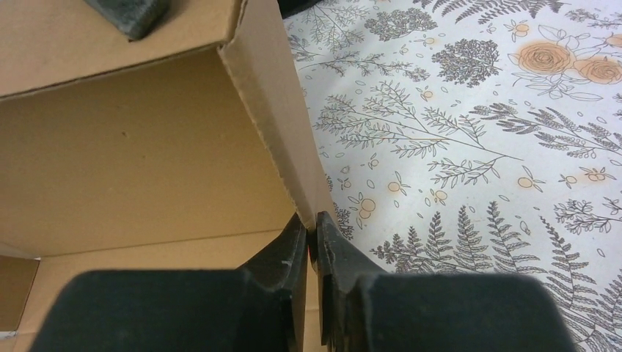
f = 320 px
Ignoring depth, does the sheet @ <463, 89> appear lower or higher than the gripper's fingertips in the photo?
In the photo, the sheet @ <463, 89> appears higher than the gripper's fingertips.

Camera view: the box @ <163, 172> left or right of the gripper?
For the box @ <163, 172>, it's left.

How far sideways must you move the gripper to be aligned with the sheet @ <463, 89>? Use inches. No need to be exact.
That's 5 inches right.

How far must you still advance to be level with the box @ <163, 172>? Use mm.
Estimated 16 millimetres.

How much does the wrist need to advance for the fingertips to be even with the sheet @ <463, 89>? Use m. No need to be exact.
0.15 metres from the fingertips.

